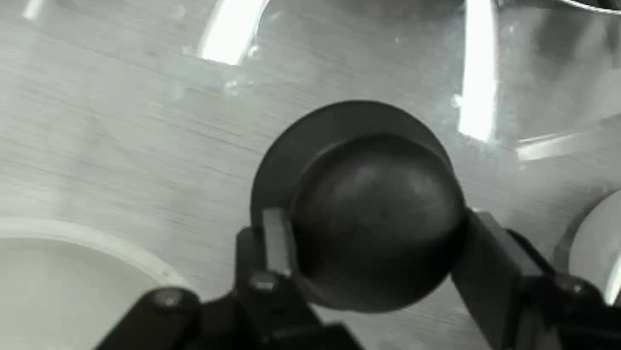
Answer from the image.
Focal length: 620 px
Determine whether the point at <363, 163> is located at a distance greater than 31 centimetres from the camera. nope
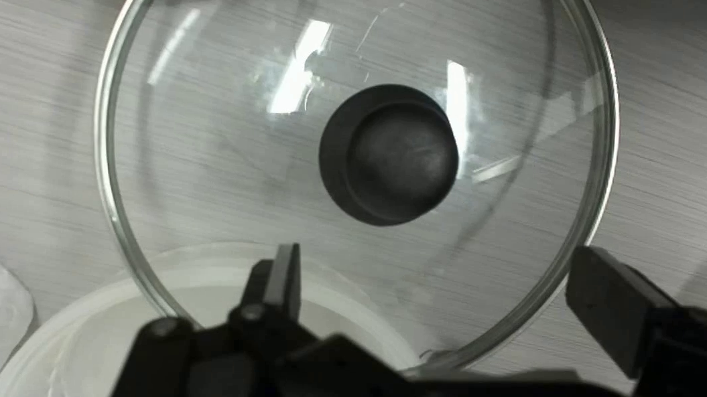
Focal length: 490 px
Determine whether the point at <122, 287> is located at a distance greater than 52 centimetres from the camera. nope
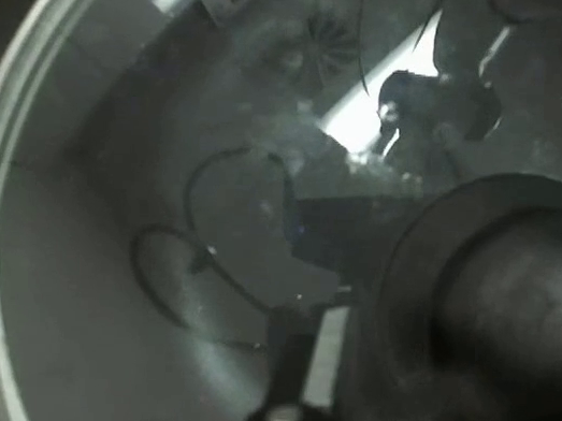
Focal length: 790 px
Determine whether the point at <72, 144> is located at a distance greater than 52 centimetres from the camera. nope
